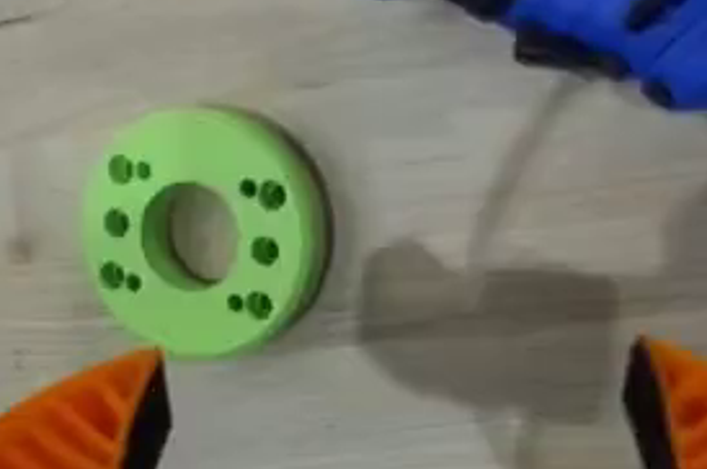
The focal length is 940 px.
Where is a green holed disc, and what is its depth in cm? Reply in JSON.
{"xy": [210, 148], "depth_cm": 32.2}
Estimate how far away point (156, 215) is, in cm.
33.9
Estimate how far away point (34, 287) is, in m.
0.38
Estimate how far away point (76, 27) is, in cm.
35.1
